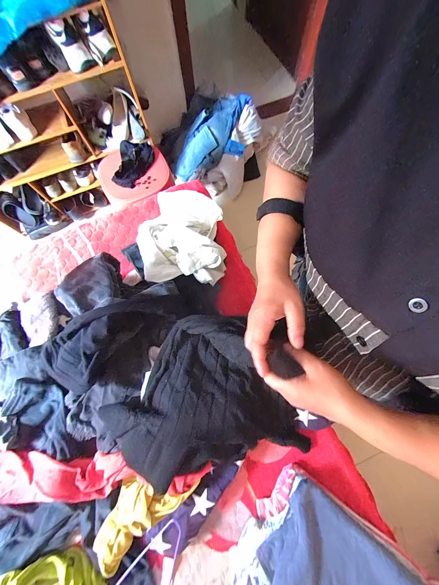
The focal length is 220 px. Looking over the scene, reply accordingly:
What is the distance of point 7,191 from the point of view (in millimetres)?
1118

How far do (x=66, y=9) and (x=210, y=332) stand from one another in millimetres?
1025

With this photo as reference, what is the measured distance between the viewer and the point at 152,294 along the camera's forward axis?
0.573m

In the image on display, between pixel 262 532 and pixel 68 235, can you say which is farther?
pixel 68 235

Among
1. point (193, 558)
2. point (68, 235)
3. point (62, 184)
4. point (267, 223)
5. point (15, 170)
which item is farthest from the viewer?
point (62, 184)

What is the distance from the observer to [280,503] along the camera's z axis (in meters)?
0.570

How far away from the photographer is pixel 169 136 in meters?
1.350

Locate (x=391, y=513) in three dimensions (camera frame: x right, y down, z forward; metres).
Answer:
(0.749, 0.960, 0.950)

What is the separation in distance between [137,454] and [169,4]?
191.9cm

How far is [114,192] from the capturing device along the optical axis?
2.915 feet

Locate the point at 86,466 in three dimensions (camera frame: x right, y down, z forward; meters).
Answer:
(-0.340, 0.443, 0.556)

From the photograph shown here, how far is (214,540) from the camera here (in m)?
0.578

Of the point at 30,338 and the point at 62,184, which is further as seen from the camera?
the point at 62,184

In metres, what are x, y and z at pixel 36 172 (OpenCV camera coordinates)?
(-0.899, -0.588, 1.071)

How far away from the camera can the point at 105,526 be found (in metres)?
0.544

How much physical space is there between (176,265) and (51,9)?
0.804 metres

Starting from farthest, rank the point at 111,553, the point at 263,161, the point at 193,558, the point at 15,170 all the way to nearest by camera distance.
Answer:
the point at 263,161
the point at 15,170
the point at 193,558
the point at 111,553

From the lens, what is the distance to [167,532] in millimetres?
531

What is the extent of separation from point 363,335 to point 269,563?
0.664 m

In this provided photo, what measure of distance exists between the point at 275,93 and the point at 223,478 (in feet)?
8.588

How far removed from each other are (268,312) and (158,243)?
559 millimetres

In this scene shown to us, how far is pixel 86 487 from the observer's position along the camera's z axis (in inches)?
21.16

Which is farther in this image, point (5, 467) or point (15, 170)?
point (15, 170)
